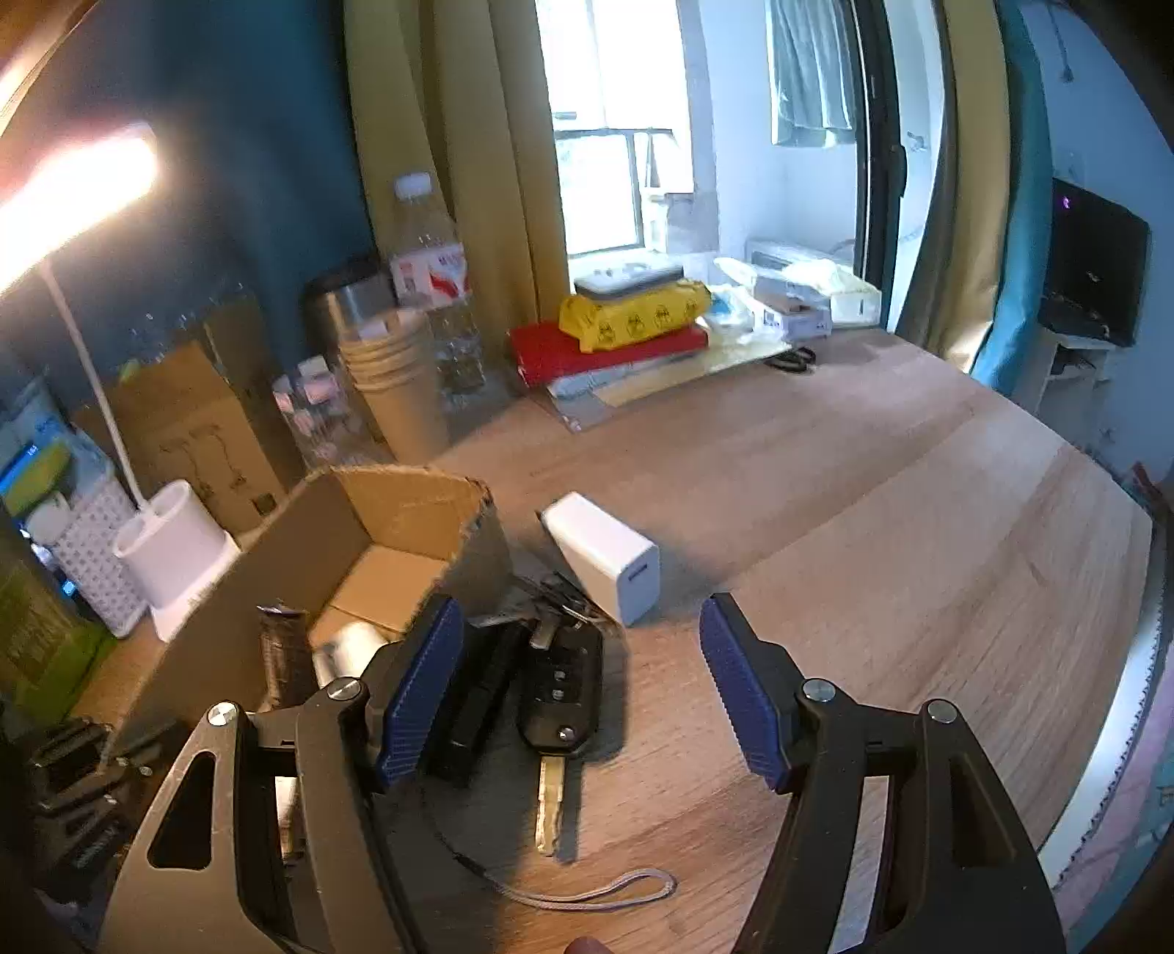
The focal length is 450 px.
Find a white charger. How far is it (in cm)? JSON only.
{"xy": [613, 561], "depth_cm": 19.8}
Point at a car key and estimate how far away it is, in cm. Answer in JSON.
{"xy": [560, 677], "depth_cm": 18.8}
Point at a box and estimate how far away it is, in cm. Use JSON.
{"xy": [365, 541], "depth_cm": 27.8}
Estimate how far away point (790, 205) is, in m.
1.943
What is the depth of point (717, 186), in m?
1.855
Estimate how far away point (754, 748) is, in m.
0.071
